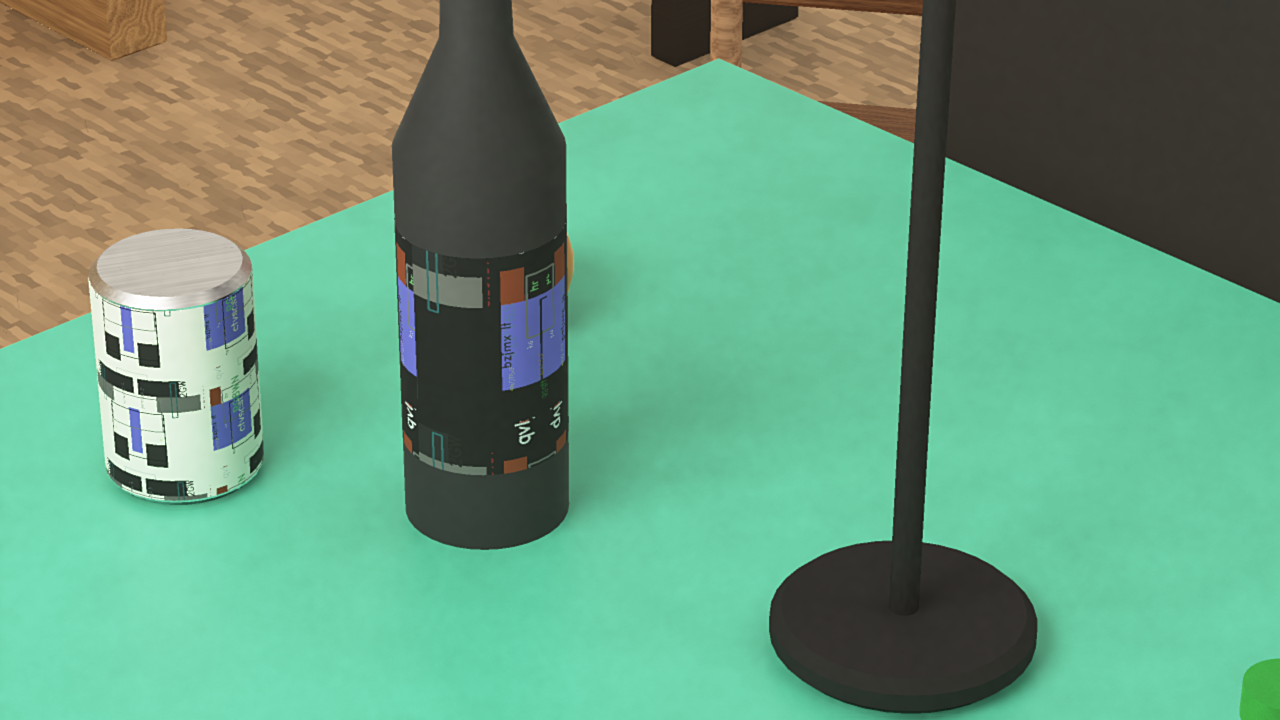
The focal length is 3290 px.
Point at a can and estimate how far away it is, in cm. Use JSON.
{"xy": [177, 365], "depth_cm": 148.4}
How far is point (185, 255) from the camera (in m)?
1.505
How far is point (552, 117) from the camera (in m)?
1.426
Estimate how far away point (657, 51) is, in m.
4.135
